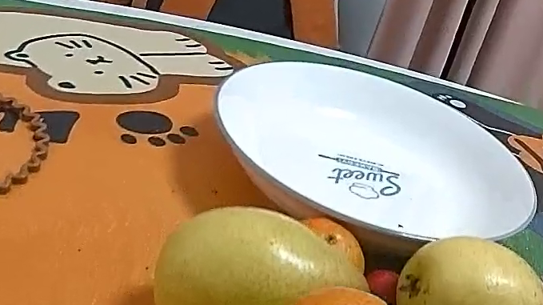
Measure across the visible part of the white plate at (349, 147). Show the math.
True span ~ 19.5 cm
Edge pixels: (215, 99), (530, 219)
Apparent span = sqrt((530 - 215)**2 + (219 - 99)**2) = 337 px
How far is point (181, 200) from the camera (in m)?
0.315
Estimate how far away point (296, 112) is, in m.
0.408
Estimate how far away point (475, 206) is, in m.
0.384
